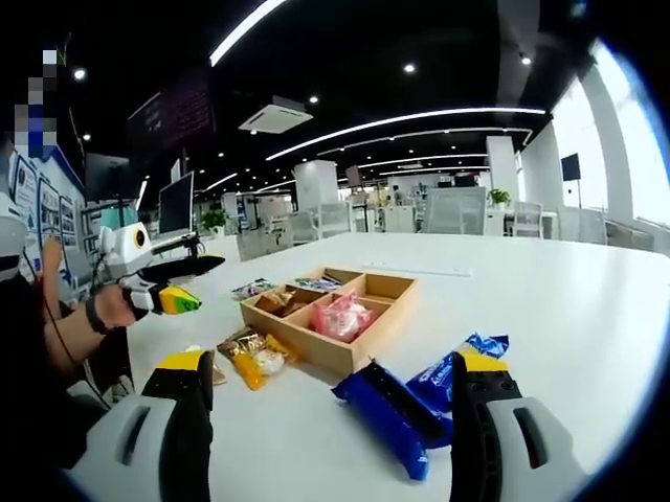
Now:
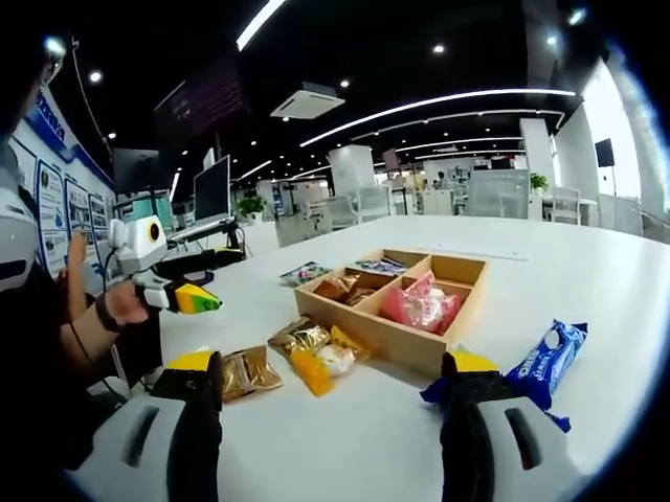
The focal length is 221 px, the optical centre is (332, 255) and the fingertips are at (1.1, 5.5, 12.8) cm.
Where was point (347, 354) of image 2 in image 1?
[277, 357]
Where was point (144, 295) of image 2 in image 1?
[131, 298]
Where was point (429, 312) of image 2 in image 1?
[344, 324]
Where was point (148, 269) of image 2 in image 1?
[134, 273]
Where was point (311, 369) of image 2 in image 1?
[248, 369]
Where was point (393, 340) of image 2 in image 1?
[313, 346]
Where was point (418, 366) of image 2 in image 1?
[333, 368]
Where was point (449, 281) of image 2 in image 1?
[375, 297]
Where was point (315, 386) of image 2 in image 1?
[251, 383]
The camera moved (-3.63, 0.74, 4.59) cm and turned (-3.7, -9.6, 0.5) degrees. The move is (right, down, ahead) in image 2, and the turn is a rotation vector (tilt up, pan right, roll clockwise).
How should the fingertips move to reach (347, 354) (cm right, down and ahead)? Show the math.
Same point in image 1: (277, 357)
Lens distortion: too large to triangulate
Depth by eye ≈ 18.6 cm
Right of the camera ≈ 1.4 cm
Down from the camera ≈ 9.1 cm
Offset = (right, down, depth) - fingertips = (1.4, 9.1, 18.6) - (1.1, 5.5, 12.8) = (0.3, 3.6, 5.8) cm
Between the fingers? no
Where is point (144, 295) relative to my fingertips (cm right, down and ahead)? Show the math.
Same point in image 1: (131, 298)
Lens distortion: too large to triangulate
Depth by eye ≈ 17.7 cm
Right of the camera ≈ -20.9 cm
Down from the camera ≈ 4.5 cm
Offset = (right, down, depth) - fingertips = (-20.9, 4.5, 17.7) - (1.1, 5.5, 12.8) = (-22.0, -1.0, 4.9) cm
Between the fingers? no
